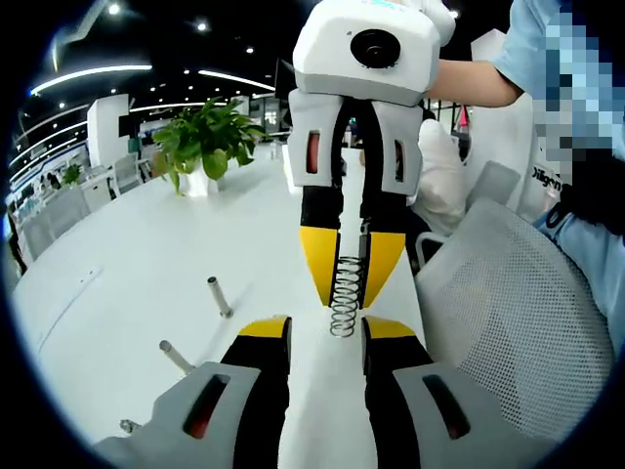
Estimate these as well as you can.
(1) How much distance separates the camera from the spot at (263,163) in cm? Round it. Digits only.
Solution: 99
(2) How much distance separates the camera from the spot at (355,164) in cm? Round it. Digits only.
Solution: 100
(3) How much distance separates the camera from the spot at (176,108) in cm? Round it. Digits only.
Solution: 420
